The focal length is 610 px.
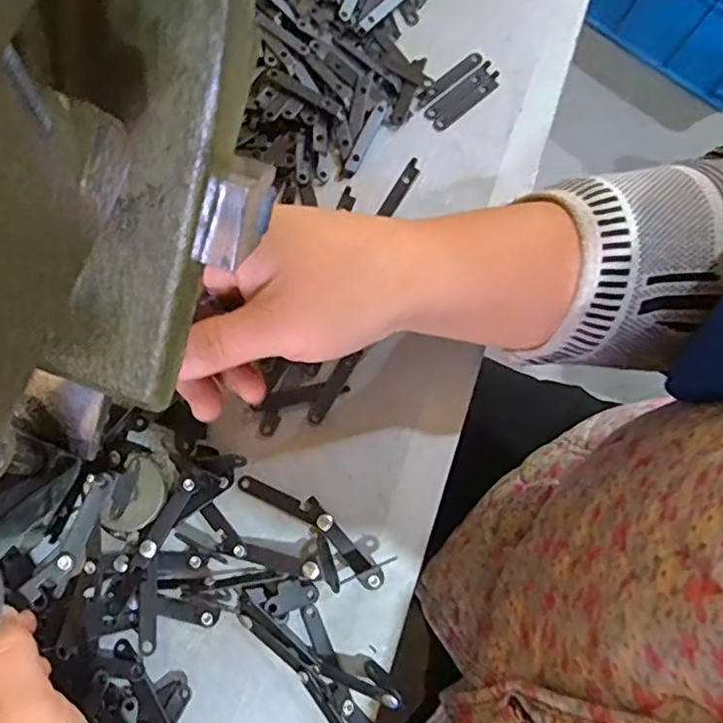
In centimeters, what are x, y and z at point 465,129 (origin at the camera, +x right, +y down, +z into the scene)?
(5.9, -14.0, 39.2)

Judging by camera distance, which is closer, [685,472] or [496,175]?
[685,472]

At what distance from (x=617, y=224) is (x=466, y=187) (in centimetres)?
12.0

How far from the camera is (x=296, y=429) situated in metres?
0.323

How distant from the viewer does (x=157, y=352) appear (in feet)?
0.475

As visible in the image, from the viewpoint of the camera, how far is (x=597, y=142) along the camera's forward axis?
1380 millimetres

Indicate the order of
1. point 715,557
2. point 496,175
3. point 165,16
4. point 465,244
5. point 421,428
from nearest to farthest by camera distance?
point 165,16 < point 715,557 < point 465,244 < point 421,428 < point 496,175

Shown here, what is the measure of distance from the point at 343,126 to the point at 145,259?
27.2 centimetres

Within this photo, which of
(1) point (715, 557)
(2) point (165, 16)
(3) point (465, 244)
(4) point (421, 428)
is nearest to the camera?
(2) point (165, 16)

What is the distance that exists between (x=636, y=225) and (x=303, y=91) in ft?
0.671

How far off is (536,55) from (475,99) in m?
0.049

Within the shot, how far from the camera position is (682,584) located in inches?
8.91

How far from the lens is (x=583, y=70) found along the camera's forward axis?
56.18 inches

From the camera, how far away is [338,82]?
1.245ft

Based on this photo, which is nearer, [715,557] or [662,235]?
[715,557]

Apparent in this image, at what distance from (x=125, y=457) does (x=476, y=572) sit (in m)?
0.243

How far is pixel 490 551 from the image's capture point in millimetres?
413

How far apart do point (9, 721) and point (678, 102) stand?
5.273 feet

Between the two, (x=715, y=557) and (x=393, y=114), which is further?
(x=393, y=114)

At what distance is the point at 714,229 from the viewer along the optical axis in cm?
29.0

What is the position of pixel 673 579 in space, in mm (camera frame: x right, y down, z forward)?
(107, 77, 230)

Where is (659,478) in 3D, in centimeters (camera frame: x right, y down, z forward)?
(12.0, 4.9, 27.2)

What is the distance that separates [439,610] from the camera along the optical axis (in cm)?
42.4
